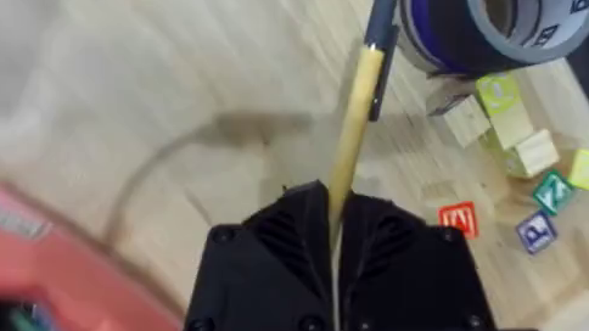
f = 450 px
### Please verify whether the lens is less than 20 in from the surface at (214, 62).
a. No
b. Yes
b. Yes

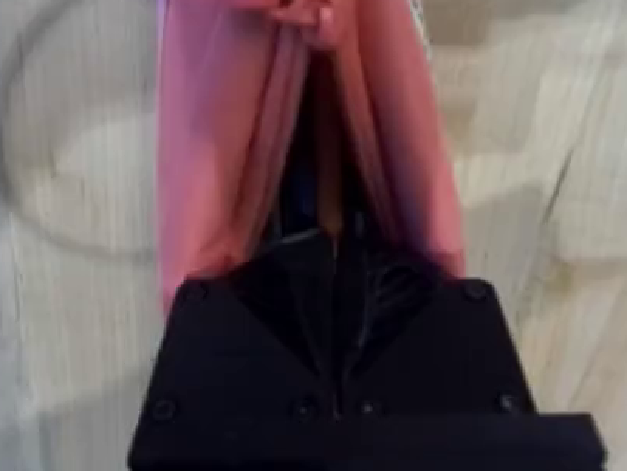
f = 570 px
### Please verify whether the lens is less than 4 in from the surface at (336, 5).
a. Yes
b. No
b. No

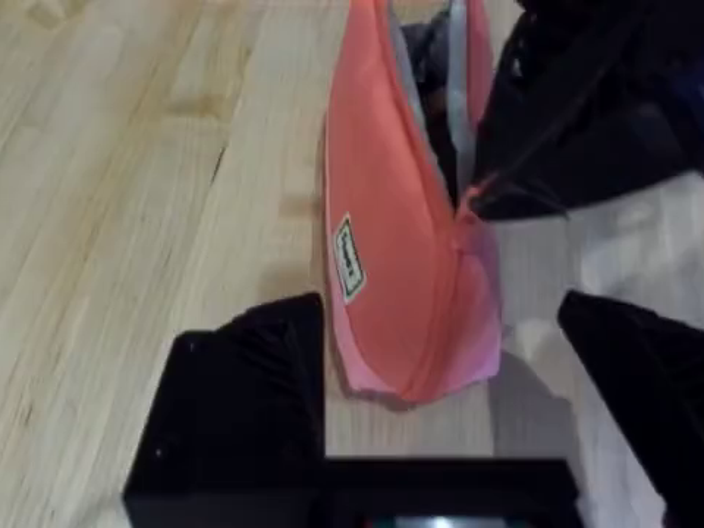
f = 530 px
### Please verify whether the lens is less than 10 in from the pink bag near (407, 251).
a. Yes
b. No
a. Yes

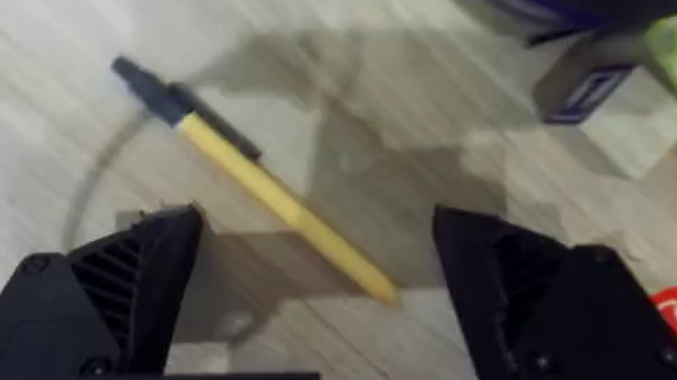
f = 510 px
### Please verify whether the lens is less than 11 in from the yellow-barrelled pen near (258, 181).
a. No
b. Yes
b. Yes

